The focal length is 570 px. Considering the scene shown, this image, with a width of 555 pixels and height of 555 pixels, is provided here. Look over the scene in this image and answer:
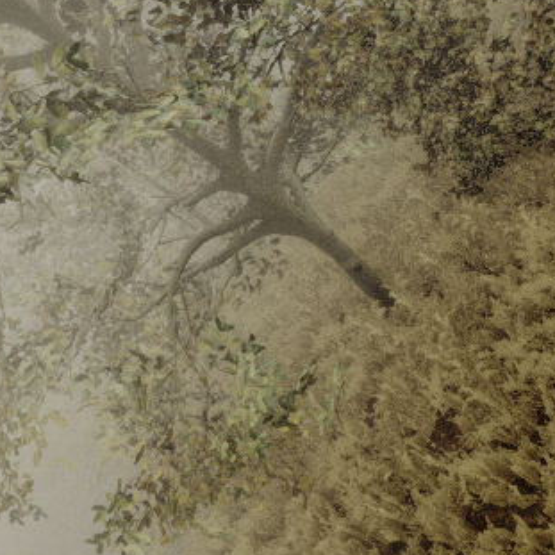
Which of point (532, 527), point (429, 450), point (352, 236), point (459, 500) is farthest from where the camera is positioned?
point (352, 236)

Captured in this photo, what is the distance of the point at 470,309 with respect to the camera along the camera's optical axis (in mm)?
6805

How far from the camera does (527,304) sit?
595 centimetres

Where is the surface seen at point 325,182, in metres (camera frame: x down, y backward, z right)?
(-1.97, -11.92, 0.90)

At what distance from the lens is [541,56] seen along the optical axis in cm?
685

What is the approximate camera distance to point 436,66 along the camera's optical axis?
6581mm

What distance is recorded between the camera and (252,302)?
11.8 m

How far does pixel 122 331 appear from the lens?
862 cm

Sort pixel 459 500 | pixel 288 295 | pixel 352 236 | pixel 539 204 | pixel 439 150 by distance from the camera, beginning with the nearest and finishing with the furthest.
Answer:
1. pixel 459 500
2. pixel 439 150
3. pixel 539 204
4. pixel 352 236
5. pixel 288 295

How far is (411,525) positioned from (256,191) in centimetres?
386

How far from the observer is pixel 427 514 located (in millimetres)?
5128

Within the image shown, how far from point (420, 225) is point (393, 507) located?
3626 mm

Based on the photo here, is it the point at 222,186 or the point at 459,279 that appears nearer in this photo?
the point at 459,279

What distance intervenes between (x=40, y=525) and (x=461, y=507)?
1369 centimetres

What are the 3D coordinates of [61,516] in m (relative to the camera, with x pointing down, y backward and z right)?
(6.06, -14.17, -5.56)

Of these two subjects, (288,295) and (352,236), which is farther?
(288,295)

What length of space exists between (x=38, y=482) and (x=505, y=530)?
17.3 meters

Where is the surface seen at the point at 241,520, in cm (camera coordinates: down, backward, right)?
(297, -721, -50)

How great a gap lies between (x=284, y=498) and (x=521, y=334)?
3.30 meters

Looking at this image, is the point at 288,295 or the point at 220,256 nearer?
the point at 220,256

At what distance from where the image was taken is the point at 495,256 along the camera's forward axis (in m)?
6.83

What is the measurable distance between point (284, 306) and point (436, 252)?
3.82m

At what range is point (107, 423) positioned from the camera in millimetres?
15576
